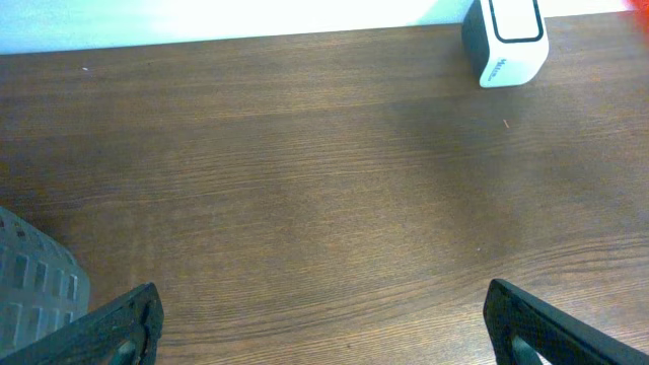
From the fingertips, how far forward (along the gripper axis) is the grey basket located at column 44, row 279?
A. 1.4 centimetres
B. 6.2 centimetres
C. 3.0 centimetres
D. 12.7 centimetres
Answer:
D. 12.7 centimetres
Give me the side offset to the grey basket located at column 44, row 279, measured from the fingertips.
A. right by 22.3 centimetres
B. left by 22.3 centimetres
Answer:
B. left by 22.3 centimetres
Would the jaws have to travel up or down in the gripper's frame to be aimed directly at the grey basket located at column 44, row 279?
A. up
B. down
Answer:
B. down
